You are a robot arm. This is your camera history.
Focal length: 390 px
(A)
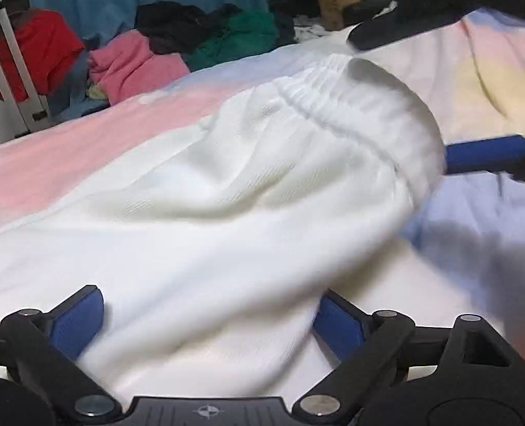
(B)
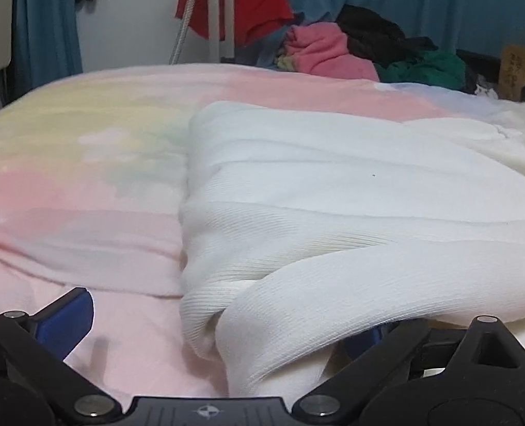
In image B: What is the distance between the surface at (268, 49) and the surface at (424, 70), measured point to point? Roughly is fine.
0.6 meters

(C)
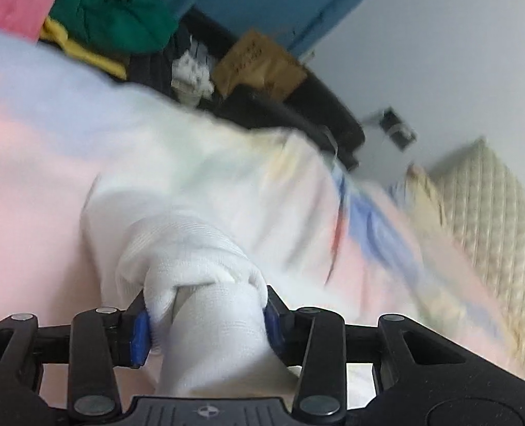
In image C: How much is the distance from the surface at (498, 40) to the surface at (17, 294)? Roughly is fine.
1.7 meters

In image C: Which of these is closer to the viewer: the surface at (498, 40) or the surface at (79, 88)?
the surface at (79, 88)

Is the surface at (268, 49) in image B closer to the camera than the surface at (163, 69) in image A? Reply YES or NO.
NO

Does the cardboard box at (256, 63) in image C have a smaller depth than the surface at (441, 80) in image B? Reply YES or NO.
NO

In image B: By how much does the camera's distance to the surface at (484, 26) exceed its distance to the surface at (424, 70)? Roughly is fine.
0.3 meters

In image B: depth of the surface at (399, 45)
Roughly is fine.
1.3 meters

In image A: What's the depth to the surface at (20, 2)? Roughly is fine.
1.2 meters

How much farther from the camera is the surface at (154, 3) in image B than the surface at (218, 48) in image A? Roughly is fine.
0.4 meters

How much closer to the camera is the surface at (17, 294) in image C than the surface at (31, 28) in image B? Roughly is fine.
1.2 meters

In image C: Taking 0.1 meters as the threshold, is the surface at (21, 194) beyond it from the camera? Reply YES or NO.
YES

